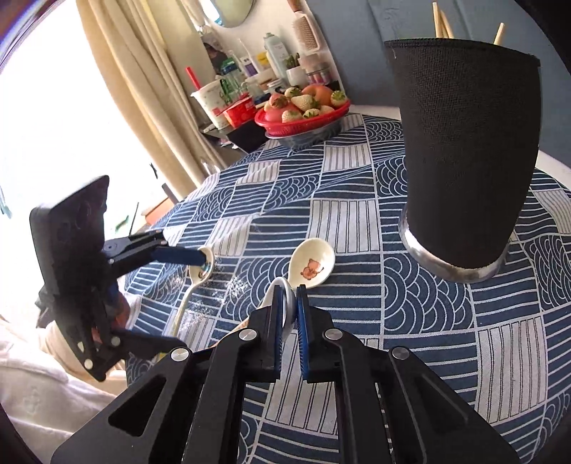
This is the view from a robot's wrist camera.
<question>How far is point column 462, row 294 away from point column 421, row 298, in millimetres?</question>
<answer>35 millimetres.</answer>
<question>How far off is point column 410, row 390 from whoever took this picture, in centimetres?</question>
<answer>5 centimetres.</answer>
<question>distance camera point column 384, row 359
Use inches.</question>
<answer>3 inches.</answer>
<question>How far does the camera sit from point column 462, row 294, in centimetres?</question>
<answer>12 centimetres.</answer>
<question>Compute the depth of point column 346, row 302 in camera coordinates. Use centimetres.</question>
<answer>16 centimetres.</answer>
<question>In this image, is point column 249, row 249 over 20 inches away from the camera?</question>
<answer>No.</answer>
